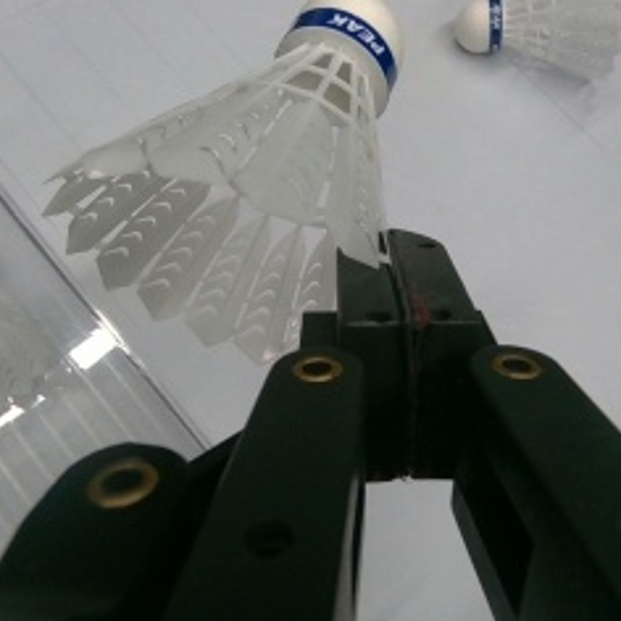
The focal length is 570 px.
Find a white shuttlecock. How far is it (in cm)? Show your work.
Pixel: (559, 32)
Edge pixels: (456, 39), (619, 39)
Span in the image = 619 - 456 = 163 px
Real span ~ 8.0 cm
Distance = focal length * real span / span in the image = 570 * 8.0 / 163 = 28.0 cm
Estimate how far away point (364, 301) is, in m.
0.098
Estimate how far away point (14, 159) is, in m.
0.252
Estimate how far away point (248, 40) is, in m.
0.291
